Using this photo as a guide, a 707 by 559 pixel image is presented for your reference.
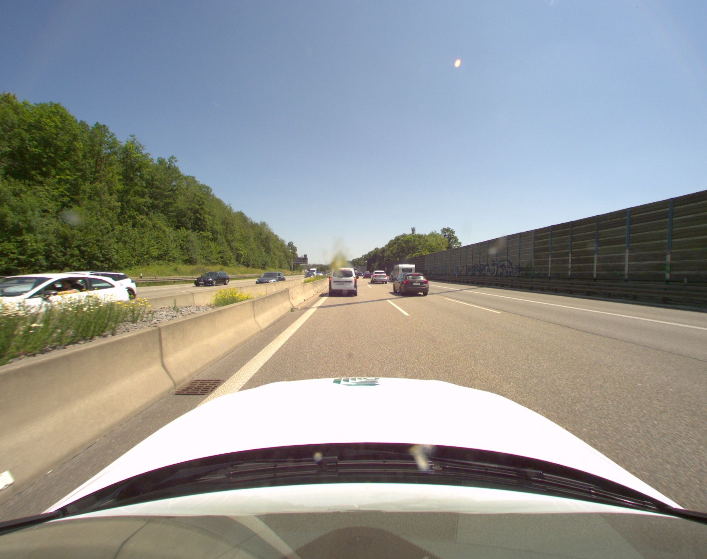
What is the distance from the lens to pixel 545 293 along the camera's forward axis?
62.7ft

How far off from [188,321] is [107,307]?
136 centimetres

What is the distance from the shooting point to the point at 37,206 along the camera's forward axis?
26064mm

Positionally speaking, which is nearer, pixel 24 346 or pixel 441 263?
pixel 24 346

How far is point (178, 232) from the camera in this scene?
158 ft

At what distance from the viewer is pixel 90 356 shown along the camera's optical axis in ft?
8.94

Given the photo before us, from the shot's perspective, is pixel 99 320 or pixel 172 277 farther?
pixel 172 277

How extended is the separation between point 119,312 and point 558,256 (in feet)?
82.6

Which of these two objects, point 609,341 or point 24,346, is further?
point 609,341

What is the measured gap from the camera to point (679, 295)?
12.0m

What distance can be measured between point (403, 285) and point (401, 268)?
2275 cm

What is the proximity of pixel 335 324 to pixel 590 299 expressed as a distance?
14.4 metres

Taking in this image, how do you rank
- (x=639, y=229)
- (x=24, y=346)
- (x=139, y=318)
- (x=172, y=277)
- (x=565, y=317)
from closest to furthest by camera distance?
(x=24, y=346)
(x=139, y=318)
(x=565, y=317)
(x=639, y=229)
(x=172, y=277)

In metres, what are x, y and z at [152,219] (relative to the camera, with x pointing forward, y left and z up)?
(42.98, 30.72, 9.04)

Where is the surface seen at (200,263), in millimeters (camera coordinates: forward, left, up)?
(51178, 27706, 2792)

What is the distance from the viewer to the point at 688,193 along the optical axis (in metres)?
12.9

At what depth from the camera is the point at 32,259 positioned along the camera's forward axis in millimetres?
25507

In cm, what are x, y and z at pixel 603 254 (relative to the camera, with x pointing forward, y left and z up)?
(1733, -1520, 153)

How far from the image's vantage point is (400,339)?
6.37 m

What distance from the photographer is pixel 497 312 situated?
10535 millimetres

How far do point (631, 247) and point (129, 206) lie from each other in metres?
55.3

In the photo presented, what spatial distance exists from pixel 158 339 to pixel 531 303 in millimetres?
14541

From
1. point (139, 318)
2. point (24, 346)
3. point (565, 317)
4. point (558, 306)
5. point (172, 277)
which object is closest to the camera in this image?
point (24, 346)
